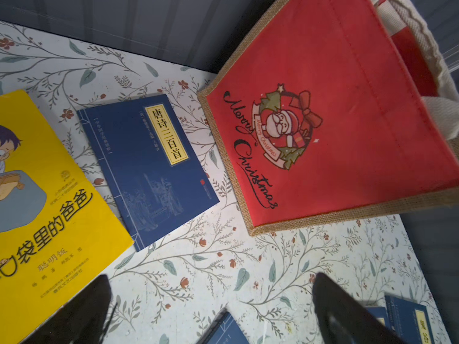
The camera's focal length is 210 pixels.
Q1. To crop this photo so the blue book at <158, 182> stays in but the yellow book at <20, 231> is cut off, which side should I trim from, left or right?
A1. Left.

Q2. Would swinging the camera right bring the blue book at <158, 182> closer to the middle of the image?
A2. No.

